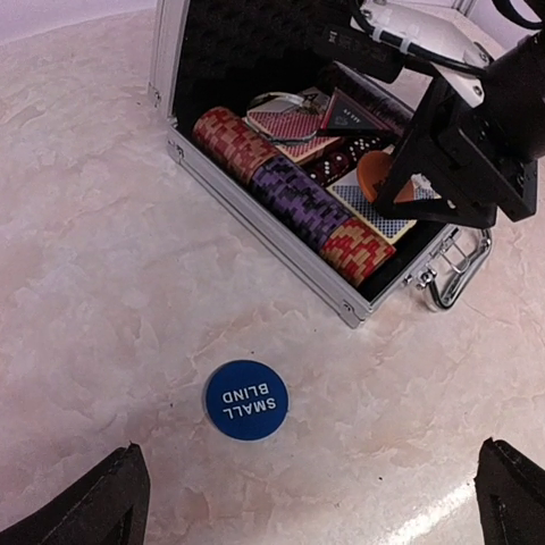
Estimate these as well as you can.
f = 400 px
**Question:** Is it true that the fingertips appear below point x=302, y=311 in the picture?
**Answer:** Yes.

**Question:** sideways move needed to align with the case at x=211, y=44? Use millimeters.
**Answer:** Left by 66 mm.

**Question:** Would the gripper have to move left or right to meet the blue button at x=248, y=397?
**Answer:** Left.

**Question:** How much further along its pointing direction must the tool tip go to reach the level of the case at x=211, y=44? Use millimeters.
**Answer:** 228 mm.

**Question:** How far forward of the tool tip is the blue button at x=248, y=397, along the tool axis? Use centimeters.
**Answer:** 10.9 cm.

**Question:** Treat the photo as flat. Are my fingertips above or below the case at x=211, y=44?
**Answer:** Below.

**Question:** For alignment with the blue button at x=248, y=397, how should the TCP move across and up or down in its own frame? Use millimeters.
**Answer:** Left by 35 mm; down by 78 mm.

